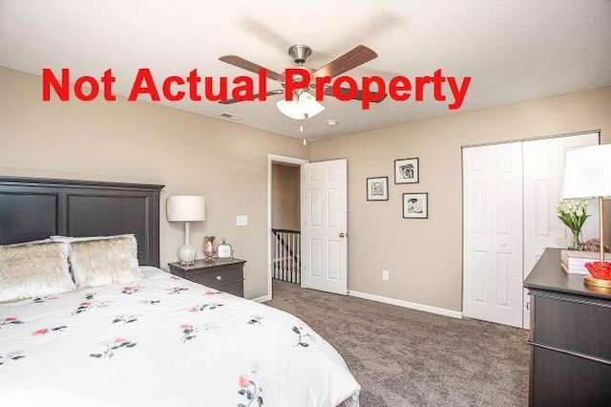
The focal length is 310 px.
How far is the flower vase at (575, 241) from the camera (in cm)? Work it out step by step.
Edges: (575, 231), (575, 250)
True size ≈ 17.4 cm
Apparent size = 250 - 231 = 19 px
Distance = focal length × true size / apparent size = 310 × 17.4 / 19 = 283.9 cm
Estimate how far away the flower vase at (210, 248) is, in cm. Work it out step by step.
Edges: (209, 235), (209, 261)
True size ≈ 29.7 cm
Apparent size = 261 - 235 = 26 px
Distance = focal length × true size / apparent size = 310 × 29.7 / 26 = 354.1 cm
